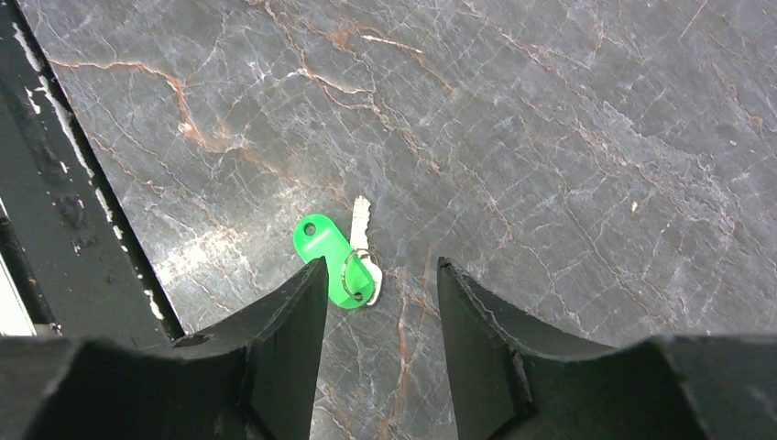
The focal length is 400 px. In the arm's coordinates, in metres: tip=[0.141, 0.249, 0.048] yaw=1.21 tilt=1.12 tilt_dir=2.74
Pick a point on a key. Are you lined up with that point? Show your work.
Key: at (360, 219)
Where the gripper would land if it went straight down: (375, 275)
Error right in the image ≈ -0.008 m
Error up in the image ≈ 0.027 m
Image right, in the arm's axes = (cos(yaw), sin(yaw)) = (cos(1.21), sin(1.21)) = (0.353, 0.936)
Image up, in the arm's axes = (-sin(yaw), cos(yaw)) = (-0.936, 0.353)
Move = error right × image right + error up × image up = -0.008 × (0.353, 0.936) + 0.027 × (-0.936, 0.353) = (-0.028, 0.002) m
New position = tip + move = (0.141, 0.249) + (-0.028, 0.002) = (0.113, 0.251) m
Distance to move = √((-0.028)² + 0.002²) = 0.028 m
Lined up (within 0.02 m)? 0.028 ≥ 0.02, so no
